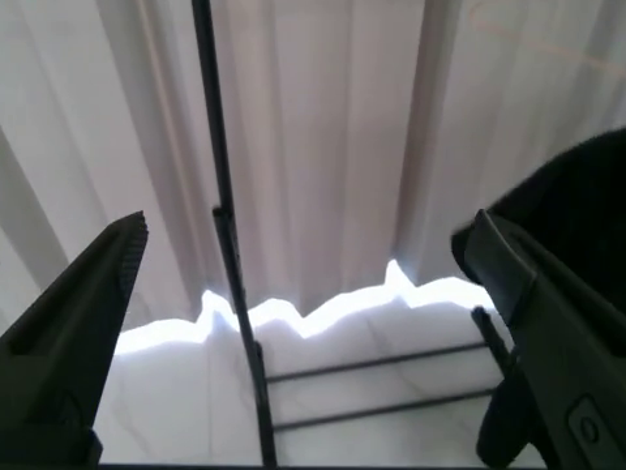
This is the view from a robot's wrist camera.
[request] Taking depth into account, what's the distance between point (410, 26) and point (368, 184)? Use cm.
[reply] 38.9
[request] What's the z-distance of point (491, 371) from the camera? Use cm.
[reply] 126.5
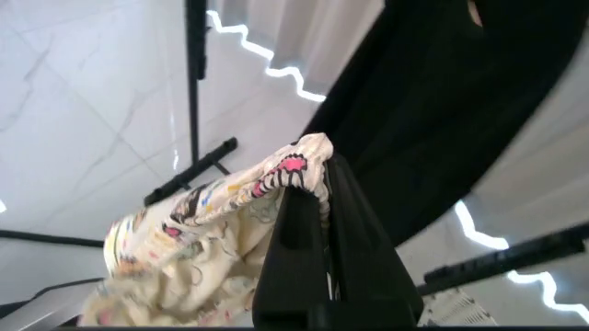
[request] Taking depth into account, what's the distance between point (282, 89) and point (463, 245)? Use cm.
[reply] 96.0
[request] What's the z-distance of point (425, 243) from the camera? Use cm.
[reply] 112.0
